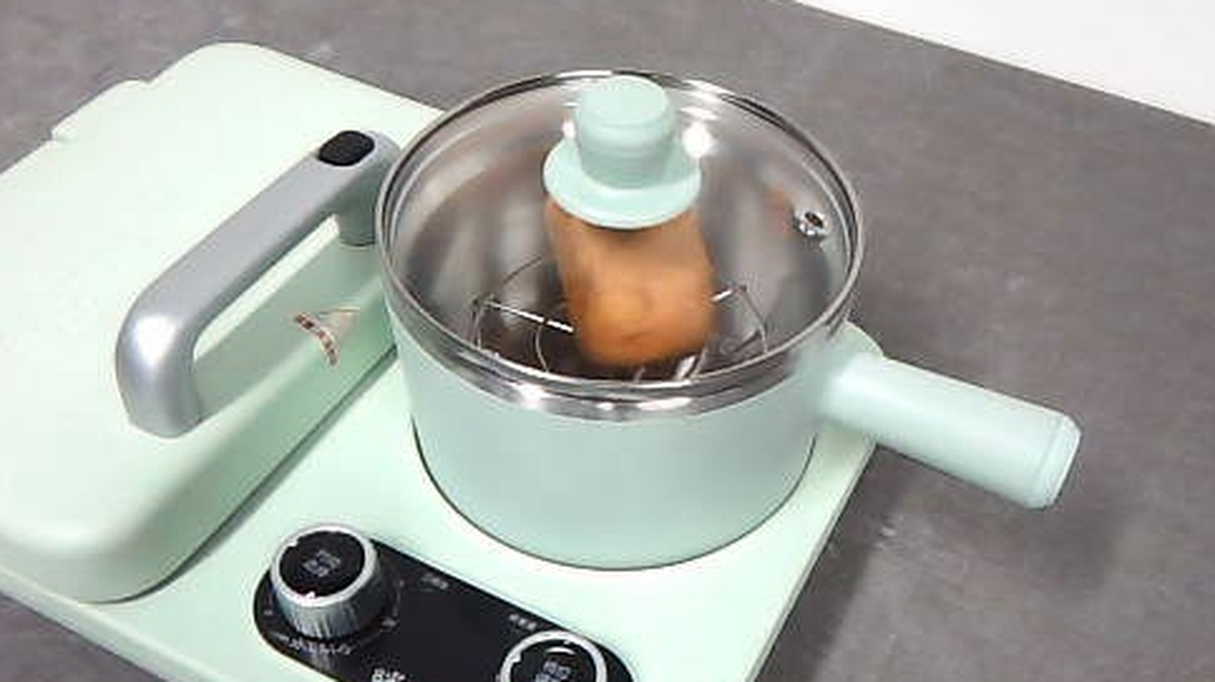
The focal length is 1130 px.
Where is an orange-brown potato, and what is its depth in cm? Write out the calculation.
Pixel: (637, 285)
Endpoints: (564, 284), (713, 284)
Span in the image = 713 - 564 = 149 px
Real span ≈ 4.9 cm
Depth = focal length × real span / span in the image = 1130 × 4.9 / 149 = 37.2 cm
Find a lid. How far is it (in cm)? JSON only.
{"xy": [3, 456], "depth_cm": 36.6}
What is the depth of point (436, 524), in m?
0.40
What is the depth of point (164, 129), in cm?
47.1
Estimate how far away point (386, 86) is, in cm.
65.4
